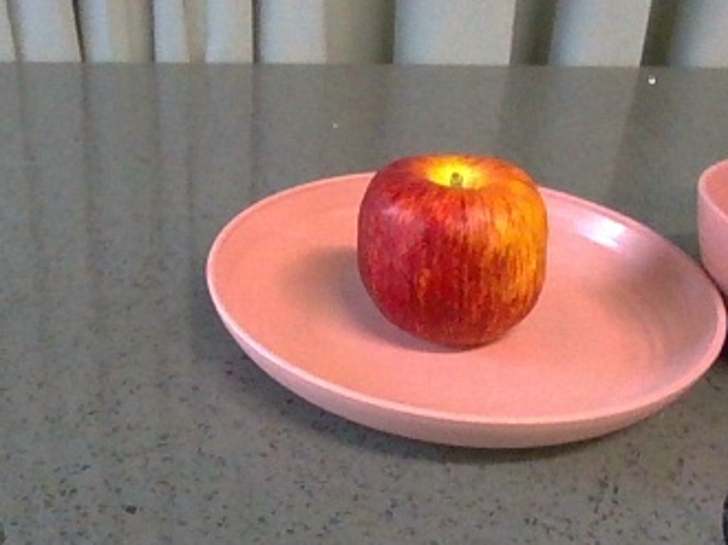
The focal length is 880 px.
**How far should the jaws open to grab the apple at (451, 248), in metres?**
0.065 metres

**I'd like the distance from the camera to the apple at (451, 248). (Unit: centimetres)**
29.5 centimetres

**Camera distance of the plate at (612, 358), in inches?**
12.7 inches

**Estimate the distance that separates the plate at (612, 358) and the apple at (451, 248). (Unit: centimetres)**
8.1 centimetres

